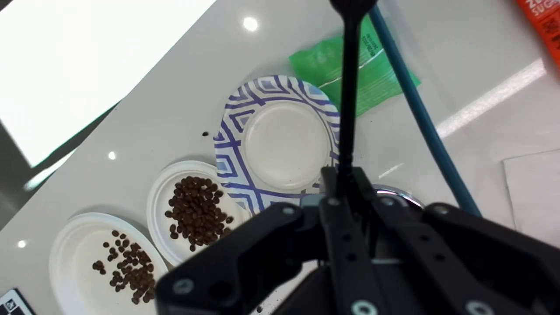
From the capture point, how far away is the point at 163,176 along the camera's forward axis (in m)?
0.399

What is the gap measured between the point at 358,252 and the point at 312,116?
0.260m

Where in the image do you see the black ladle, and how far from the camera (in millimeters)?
(349, 96), 145 millimeters

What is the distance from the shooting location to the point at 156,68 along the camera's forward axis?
39.1cm

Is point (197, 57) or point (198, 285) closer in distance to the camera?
point (198, 285)

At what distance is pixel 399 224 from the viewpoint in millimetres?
107

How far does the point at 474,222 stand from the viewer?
0.113 meters

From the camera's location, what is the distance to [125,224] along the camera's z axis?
16.84 inches

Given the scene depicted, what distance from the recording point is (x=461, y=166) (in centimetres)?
31.3

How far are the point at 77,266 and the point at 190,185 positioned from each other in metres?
0.246

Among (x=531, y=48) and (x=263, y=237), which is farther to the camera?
(x=531, y=48)

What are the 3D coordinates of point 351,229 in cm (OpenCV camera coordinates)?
(2.2, 2.2, 10.2)

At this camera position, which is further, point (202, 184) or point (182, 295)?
point (202, 184)

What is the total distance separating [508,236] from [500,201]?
24.7cm

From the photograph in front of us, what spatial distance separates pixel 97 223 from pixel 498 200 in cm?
48.3

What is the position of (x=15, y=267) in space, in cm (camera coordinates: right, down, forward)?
(-43.8, 17.9, 52.7)

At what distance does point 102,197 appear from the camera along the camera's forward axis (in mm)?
449

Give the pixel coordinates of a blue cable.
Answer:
[424, 111]

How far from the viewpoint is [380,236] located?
0.385 feet
